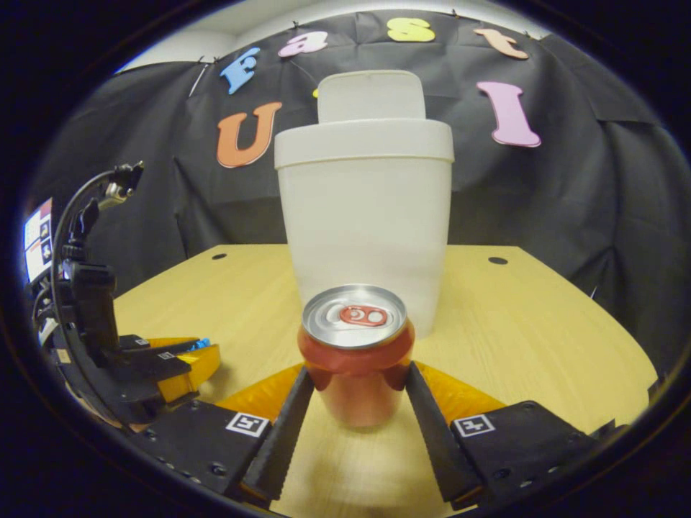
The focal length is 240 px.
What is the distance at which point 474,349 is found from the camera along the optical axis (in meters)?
0.248

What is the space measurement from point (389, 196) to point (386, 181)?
0.059ft

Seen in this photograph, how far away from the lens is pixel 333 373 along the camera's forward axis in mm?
97

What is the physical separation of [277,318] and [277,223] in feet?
1.729

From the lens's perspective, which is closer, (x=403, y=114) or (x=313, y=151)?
(x=313, y=151)

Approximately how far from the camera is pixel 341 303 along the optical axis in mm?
117

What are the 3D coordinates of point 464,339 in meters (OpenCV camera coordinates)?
(0.166, 0.128, 0.273)

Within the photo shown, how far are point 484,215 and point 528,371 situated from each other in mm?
568

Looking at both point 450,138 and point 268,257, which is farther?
point 268,257

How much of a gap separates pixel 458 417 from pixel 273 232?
84.0 centimetres

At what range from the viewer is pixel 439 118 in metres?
0.536

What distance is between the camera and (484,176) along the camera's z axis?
0.555 metres

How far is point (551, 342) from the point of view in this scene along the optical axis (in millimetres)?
211

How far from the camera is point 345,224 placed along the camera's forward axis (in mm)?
245

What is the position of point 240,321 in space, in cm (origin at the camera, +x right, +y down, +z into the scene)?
(-18.5, 12.0, 35.5)

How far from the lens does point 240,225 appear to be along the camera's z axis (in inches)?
33.33

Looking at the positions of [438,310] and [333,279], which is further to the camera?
[438,310]

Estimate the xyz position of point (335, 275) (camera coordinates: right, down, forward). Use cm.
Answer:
(-1.3, 2.2, 27.8)

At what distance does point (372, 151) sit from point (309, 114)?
65.1cm

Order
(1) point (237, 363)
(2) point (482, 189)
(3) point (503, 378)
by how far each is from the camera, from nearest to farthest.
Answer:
(3) point (503, 378), (1) point (237, 363), (2) point (482, 189)

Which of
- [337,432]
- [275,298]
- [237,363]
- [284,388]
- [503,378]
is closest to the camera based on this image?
[284,388]

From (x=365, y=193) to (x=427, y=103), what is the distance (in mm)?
615

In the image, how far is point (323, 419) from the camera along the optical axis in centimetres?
17.6
